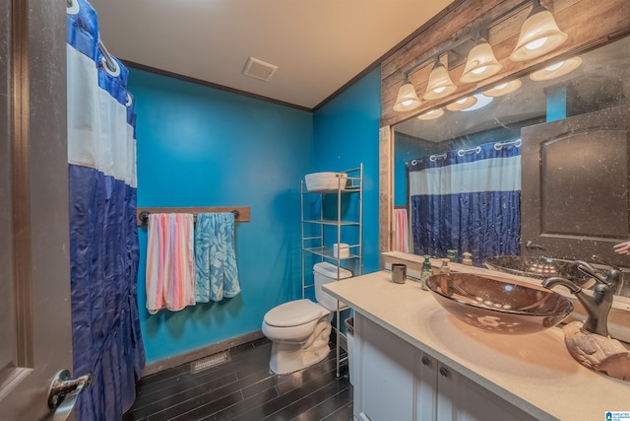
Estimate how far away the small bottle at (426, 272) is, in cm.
120.1
